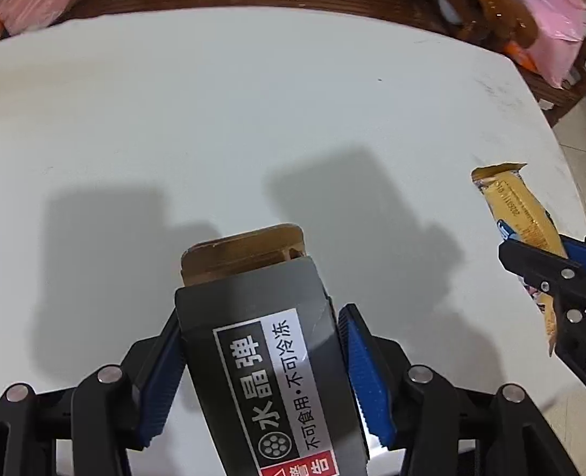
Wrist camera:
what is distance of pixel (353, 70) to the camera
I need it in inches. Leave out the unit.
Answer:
11.8
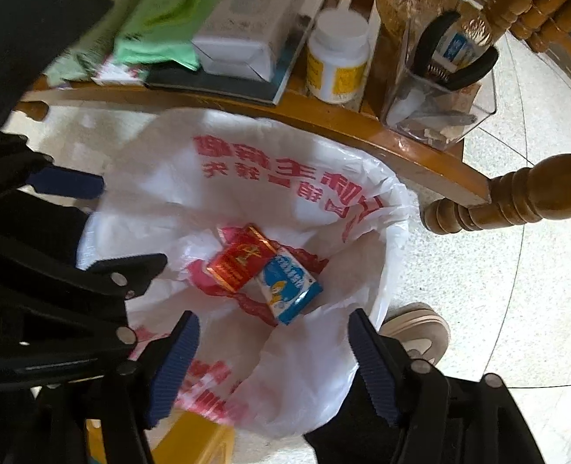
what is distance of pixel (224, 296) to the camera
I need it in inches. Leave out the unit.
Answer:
13.8
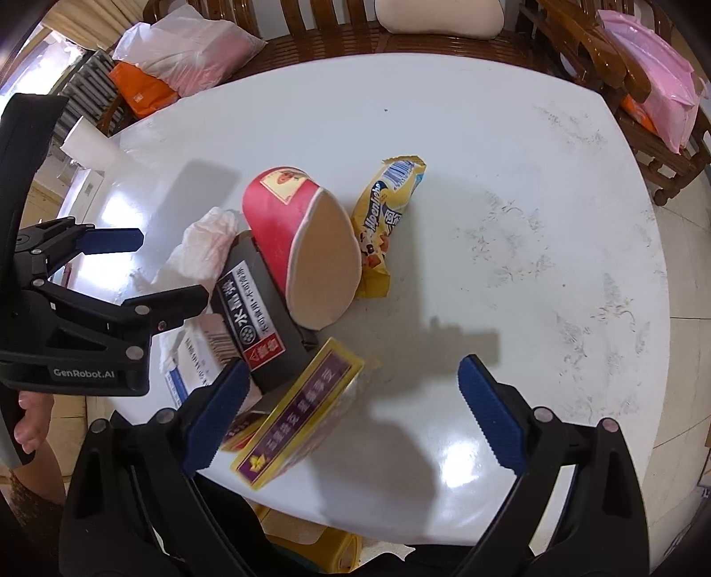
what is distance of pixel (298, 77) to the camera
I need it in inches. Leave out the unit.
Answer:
10.2
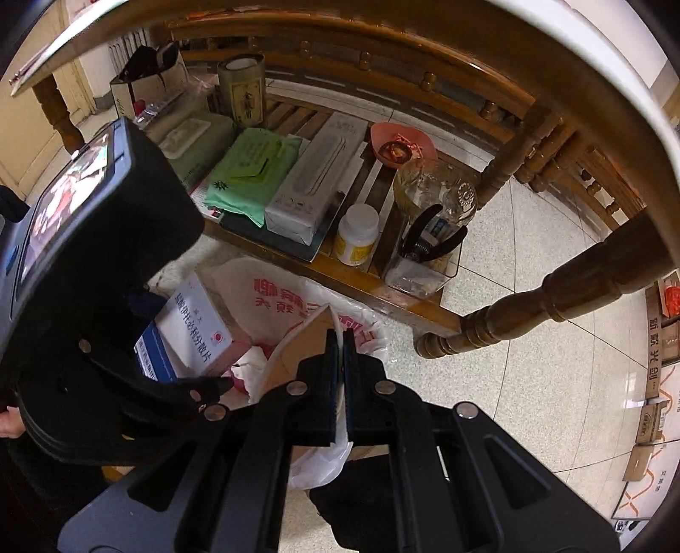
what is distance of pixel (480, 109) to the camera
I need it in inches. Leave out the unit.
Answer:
26.2
